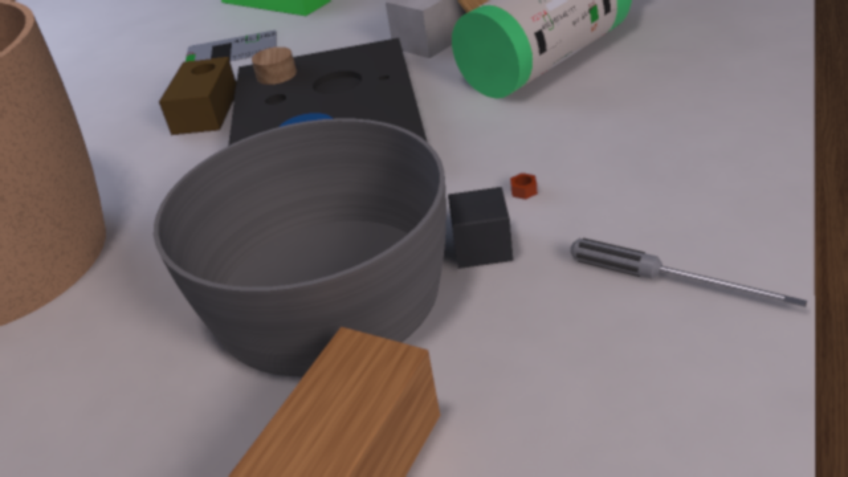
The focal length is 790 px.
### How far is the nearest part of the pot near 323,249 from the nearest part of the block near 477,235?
4 millimetres.

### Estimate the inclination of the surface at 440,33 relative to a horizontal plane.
90 degrees.

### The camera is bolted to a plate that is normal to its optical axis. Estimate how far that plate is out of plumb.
37 degrees.

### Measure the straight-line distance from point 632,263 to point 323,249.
180 millimetres.

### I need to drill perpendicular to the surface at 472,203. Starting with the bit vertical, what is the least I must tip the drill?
0 degrees.

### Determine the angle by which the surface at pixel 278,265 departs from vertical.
90 degrees.

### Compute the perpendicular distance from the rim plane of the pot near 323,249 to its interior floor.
65 millimetres.

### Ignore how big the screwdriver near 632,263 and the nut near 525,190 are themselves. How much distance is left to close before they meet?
61 millimetres.

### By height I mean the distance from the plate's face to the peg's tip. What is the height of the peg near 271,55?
17 millimetres.

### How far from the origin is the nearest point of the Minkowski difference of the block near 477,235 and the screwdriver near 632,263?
32 millimetres.

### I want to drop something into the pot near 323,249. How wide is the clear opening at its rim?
146 millimetres.

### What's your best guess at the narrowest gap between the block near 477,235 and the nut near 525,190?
31 millimetres.

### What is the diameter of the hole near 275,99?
17 millimetres.

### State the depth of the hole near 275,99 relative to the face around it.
5 millimetres.

